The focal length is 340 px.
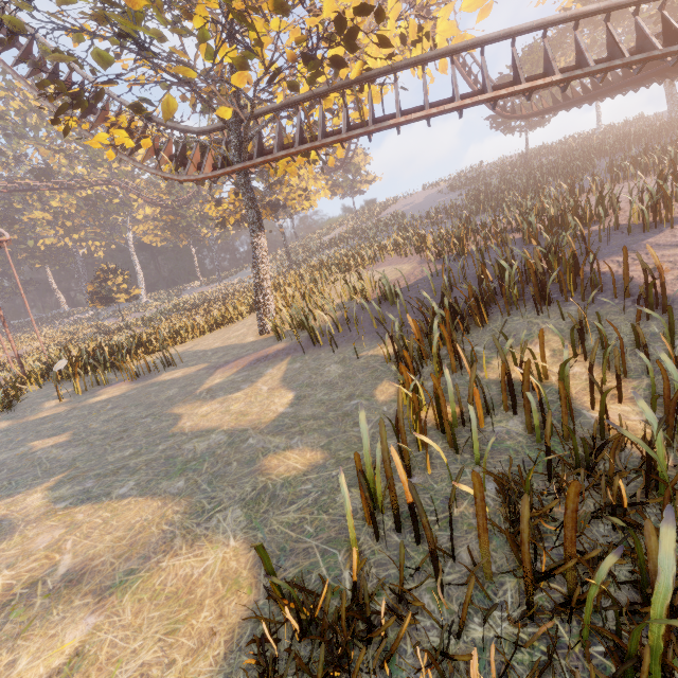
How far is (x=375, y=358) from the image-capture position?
8.31 meters

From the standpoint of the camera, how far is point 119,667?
99.1 inches

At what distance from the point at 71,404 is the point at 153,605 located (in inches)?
426

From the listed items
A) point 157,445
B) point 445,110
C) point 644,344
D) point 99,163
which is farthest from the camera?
point 99,163

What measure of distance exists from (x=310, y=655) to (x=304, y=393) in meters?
5.31

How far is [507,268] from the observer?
304 inches

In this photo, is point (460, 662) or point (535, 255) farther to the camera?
point (535, 255)

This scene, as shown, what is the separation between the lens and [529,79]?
34.0 feet

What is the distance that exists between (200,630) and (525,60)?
178 ft

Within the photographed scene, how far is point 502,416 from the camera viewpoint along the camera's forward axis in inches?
191

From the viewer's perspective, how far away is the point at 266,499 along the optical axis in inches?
163

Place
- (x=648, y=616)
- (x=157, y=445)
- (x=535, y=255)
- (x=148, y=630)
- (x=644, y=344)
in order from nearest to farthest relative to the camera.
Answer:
(x=648, y=616)
(x=148, y=630)
(x=644, y=344)
(x=157, y=445)
(x=535, y=255)

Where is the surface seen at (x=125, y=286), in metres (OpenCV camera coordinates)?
(-26.62, -6.54, 42.28)

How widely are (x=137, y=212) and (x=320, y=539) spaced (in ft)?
256

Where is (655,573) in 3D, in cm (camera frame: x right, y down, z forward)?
(163, 121, 175)

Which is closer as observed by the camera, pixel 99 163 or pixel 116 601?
pixel 116 601

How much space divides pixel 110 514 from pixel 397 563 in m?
3.82

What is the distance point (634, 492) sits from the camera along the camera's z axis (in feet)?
10.4

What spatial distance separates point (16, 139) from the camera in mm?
54844

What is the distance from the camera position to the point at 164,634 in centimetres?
271

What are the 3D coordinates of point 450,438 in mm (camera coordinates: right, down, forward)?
(1439, 1275, 4363)

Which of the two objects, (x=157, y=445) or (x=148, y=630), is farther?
(x=157, y=445)

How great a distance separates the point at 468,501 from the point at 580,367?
3.35 meters
